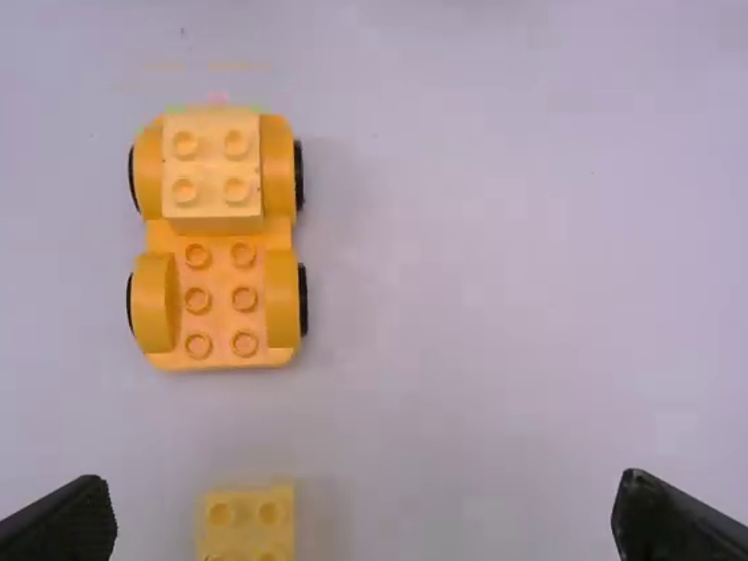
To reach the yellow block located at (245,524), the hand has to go left.
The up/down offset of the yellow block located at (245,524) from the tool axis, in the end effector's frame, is 7 centimetres down.
